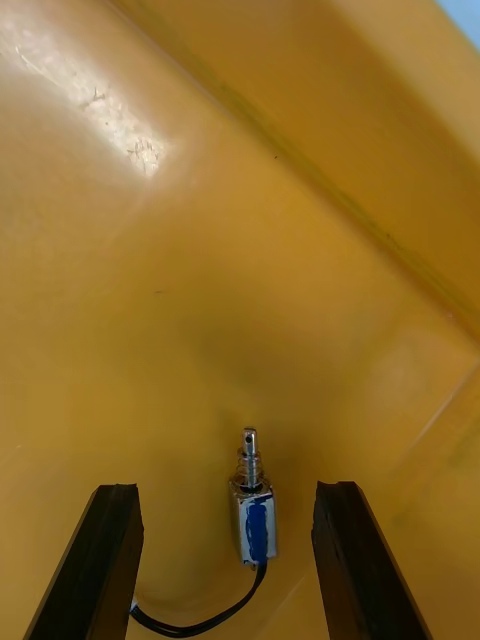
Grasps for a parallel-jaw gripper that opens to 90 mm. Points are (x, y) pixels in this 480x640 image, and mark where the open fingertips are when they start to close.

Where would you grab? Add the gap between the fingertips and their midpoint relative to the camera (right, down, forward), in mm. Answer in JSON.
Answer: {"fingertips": [[204, 518], [294, 504]], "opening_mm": 38, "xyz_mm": [8, 82, 160]}

